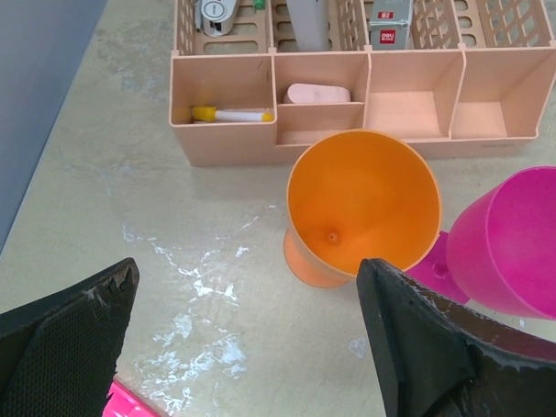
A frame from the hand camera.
### If the pink cup at 544,253 slid into the orange cup at 363,198, which way would the orange cup at 363,198 get knocked from the camera's view, right or left?
left

### On the horizontal interval spanning the centers of the orange cup at 363,198 and the pink cup at 544,253, which end, left or right, is the pink cup at 544,253 at?
right

